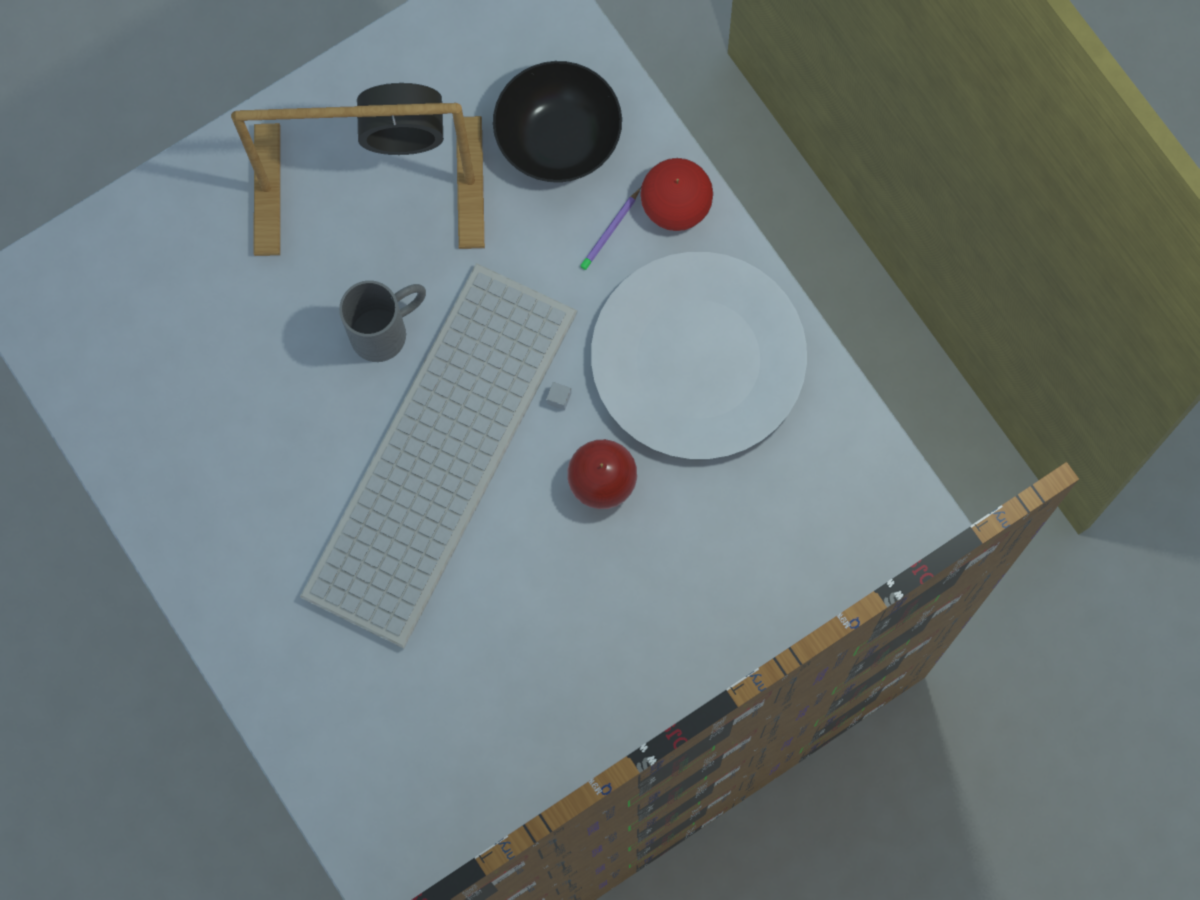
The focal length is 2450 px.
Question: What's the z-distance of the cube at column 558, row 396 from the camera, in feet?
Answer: Its depth is about 9.1 feet.

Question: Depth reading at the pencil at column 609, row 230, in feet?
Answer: Roughly 9.3 feet.

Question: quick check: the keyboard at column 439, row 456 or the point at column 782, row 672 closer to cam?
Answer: The point at column 782, row 672 is the nearer one.

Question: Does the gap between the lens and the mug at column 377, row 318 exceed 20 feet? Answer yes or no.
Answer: no

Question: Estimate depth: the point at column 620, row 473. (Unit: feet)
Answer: Depth: 8.9 feet.

